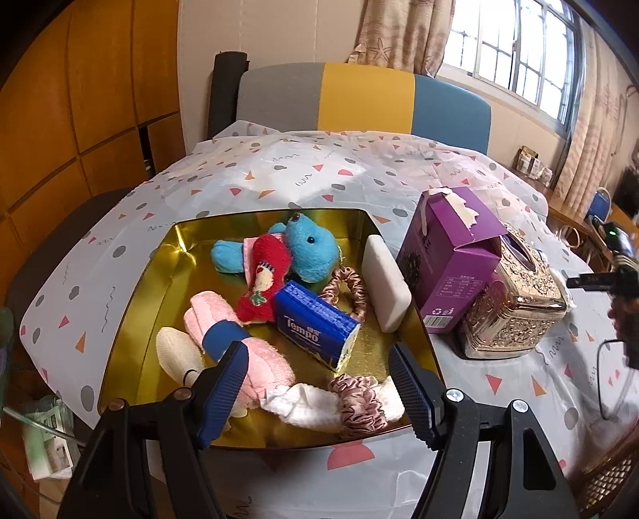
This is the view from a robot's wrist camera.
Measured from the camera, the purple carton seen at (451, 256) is one hundred seventy-nine millimetres away.
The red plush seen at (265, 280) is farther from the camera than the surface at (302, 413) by eighty millimetres.
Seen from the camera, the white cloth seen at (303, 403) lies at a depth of one hundred fifty-four millimetres.
